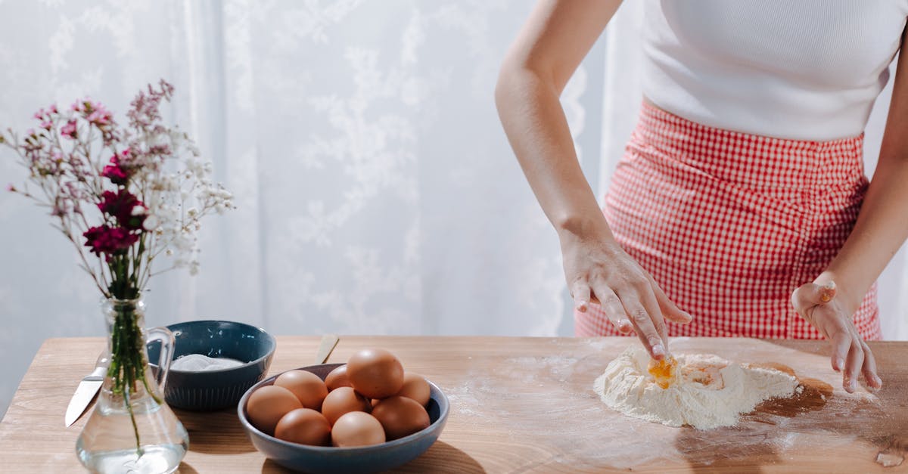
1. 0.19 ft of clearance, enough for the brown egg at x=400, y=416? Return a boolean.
true
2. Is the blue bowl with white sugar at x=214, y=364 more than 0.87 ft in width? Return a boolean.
false
